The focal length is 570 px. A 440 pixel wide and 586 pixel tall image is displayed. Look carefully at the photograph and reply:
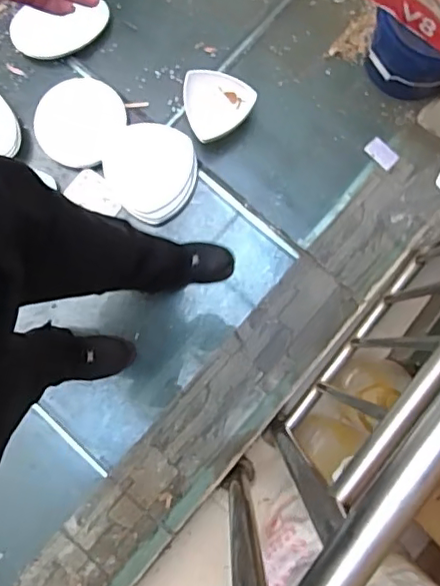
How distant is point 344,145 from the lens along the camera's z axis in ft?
4.734

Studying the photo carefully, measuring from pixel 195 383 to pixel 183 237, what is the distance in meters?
0.357

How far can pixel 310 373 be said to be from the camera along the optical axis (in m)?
1.417

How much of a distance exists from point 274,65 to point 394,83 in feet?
1.059

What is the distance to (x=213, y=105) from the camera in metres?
1.409

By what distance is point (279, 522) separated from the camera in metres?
1.417

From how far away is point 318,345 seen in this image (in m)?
1.412

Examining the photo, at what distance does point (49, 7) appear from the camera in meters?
0.488

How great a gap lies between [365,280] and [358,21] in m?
0.712

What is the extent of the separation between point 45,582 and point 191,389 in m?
0.527

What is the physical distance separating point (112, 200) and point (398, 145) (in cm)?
75.1

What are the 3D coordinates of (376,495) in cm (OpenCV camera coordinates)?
(16.6, 20.7, 63.9)

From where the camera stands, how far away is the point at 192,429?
1.390m

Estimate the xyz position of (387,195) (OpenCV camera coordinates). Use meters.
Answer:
(0.431, -0.261, 1.429)

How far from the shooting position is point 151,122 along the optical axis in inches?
55.41

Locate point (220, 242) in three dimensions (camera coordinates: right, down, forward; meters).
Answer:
(0.002, -0.140, 1.430)

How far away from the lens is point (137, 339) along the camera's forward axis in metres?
1.434

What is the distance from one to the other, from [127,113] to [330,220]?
59.2 centimetres
